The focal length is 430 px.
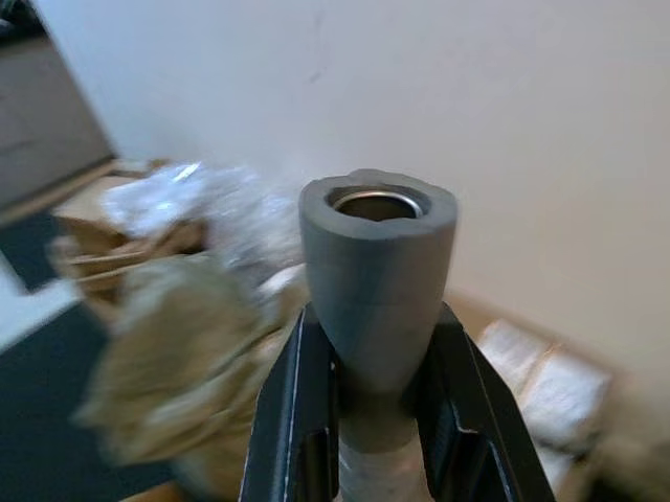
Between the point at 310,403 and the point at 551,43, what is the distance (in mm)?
552

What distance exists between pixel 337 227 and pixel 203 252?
1046mm

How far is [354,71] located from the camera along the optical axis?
691 mm

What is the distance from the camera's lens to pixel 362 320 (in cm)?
6.6

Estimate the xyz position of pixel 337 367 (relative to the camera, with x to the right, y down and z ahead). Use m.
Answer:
(0.001, 0.022, 0.074)

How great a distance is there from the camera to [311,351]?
74mm

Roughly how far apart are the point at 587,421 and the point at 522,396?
0.323ft

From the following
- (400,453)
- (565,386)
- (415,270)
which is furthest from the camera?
(565,386)

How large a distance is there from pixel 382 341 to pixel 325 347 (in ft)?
0.038

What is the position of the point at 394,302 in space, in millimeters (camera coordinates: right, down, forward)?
(9, 9, 64)

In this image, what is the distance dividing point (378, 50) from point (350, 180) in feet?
2.069

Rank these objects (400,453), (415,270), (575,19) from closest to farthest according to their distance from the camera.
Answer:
(415,270), (400,453), (575,19)

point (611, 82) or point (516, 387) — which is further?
point (516, 387)

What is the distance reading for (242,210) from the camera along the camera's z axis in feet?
3.212

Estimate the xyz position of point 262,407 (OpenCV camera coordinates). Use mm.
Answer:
(-12, 27, 70)

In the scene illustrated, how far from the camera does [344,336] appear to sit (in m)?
0.070

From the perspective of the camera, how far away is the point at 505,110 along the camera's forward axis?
563 mm

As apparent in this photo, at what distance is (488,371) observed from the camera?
0.075 metres

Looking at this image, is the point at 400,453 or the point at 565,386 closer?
the point at 400,453

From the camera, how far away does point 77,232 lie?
1083mm

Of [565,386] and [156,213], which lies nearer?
[565,386]

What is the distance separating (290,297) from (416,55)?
44.9cm

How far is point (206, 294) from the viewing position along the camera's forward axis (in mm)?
814
